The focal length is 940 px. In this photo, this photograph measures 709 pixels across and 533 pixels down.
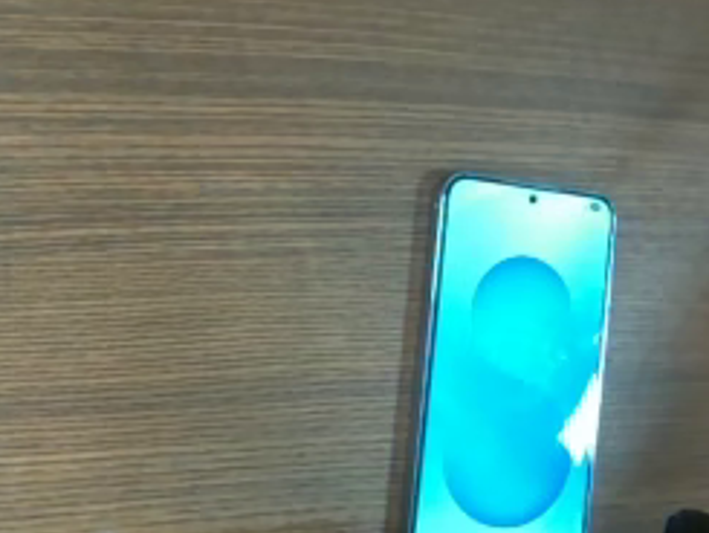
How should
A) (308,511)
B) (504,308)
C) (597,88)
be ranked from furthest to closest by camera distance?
(597,88), (504,308), (308,511)

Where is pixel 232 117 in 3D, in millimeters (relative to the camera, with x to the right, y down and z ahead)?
(-41, -50, 308)

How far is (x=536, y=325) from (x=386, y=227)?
0.214 feet

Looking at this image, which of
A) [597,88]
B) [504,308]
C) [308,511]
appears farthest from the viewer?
[597,88]

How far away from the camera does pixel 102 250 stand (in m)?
0.29

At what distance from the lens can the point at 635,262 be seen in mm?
376

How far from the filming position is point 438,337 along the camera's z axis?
33.3 centimetres

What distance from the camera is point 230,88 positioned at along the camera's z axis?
0.31 m

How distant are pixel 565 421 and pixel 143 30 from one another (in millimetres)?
201

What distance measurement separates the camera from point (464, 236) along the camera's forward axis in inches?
13.24

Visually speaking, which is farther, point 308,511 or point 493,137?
point 493,137

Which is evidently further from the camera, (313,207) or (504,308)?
(504,308)

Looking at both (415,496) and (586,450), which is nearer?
(415,496)

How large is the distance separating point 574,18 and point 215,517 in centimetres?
22.3

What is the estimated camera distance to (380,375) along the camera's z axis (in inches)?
13.04

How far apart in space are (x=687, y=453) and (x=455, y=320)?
11.7 cm

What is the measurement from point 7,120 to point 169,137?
52 mm

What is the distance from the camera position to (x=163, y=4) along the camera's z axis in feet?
0.98

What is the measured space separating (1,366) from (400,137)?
156 millimetres

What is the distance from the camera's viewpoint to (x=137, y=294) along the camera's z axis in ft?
0.97

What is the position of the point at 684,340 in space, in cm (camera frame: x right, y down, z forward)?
(12.4, 2.8, 38.6)

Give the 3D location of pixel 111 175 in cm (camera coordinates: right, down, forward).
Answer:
(-7.8, -2.9, 29.1)

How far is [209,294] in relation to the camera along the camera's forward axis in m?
0.30
